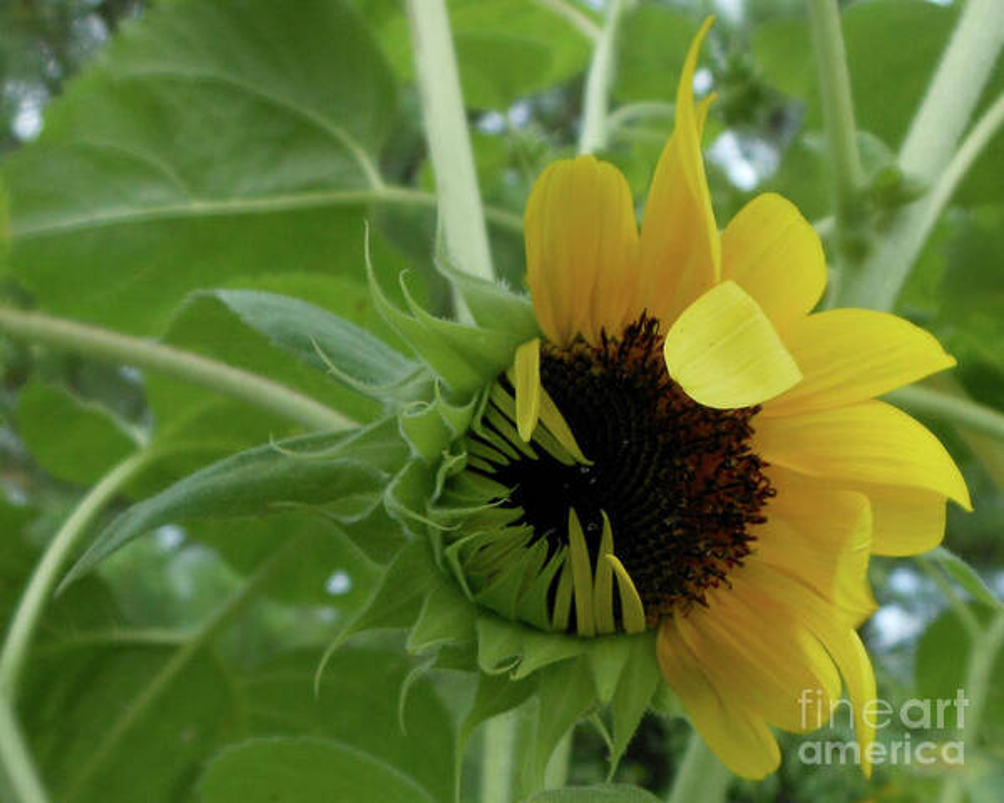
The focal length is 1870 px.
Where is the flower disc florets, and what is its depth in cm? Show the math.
Position in the image: (640, 470)
Opposite edges: (556, 347), (717, 584)
Size in pixels = √((717 - 556)² + (584 - 347)²) = 287 px
Actual size ≈ 4.4 cm
Distance = focal length × actual size / size in pixels = 1870 × 4.4 / 287 = 28.7 cm
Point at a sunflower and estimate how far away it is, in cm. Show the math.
Position in the image: (698, 449)
Opposite edges: (698, 34), (772, 770)
Size in pixels = √((772 - 698)² + (770 - 34)²) = 740 px
Actual size ≈ 11.0 cm
Distance = focal length × actual size / size in pixels = 1870 × 11.0 / 740 = 27.8 cm
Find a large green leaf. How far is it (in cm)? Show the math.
Position in the image: (266, 485)
Opposite edges: (69, 572), (404, 449)
Size in pixels = √((404 - 69)² + (572 - 449)²) = 357 px
Actual size ≈ 5.2 cm
Distance = focal length × actual size / size in pixels = 1870 × 5.2 / 357 = 27.2 cm
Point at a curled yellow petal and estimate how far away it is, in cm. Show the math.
Position in the image: (680, 208)
Opposite edges: (670, 322), (710, 17)
Size in pixels = √((710 - 670)² + (322 - 17)²) = 308 px
Actual size ≈ 4.5 cm
Distance = focal length × actual size / size in pixels = 1870 × 4.5 / 308 = 27.3 cm
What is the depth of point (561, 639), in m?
0.277
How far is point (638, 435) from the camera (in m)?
0.291
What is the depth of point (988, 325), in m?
0.412
